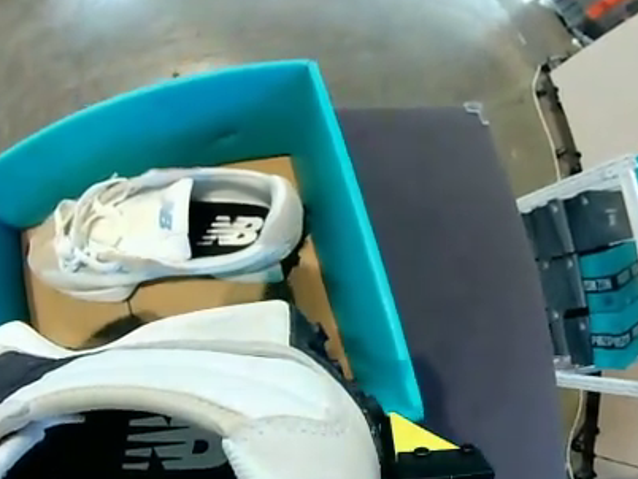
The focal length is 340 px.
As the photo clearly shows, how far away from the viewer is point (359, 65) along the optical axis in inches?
56.50

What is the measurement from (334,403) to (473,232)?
15.69 inches

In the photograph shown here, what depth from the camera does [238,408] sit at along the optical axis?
0.068 metres

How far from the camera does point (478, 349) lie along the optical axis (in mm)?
377

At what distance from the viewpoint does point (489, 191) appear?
0.440 m

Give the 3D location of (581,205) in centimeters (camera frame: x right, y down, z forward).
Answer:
(92.5, -16.5, 92.9)

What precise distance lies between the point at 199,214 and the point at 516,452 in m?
0.523

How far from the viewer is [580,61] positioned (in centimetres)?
140.2

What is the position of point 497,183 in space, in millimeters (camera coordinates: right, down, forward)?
(262, -93, 447)

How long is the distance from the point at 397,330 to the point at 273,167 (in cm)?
23.3

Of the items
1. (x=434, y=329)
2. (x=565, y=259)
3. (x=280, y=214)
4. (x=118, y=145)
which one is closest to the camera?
(x=280, y=214)

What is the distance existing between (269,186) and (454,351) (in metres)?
0.294

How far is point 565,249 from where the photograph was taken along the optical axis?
3.319 feet

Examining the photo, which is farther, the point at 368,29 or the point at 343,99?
the point at 368,29

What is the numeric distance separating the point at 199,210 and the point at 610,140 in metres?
2.106

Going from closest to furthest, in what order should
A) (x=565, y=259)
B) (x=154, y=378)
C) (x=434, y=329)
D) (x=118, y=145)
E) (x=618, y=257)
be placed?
1. (x=154, y=378)
2. (x=118, y=145)
3. (x=434, y=329)
4. (x=618, y=257)
5. (x=565, y=259)

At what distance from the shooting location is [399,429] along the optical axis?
93mm

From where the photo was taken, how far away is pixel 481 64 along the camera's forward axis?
1.649 m

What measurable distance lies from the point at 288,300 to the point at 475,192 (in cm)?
29.7

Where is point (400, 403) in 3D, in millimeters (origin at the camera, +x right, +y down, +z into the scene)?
(59, 121, 221)

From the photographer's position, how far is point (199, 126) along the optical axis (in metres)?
0.281

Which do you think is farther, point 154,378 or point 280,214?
point 280,214

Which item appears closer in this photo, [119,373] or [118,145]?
[119,373]
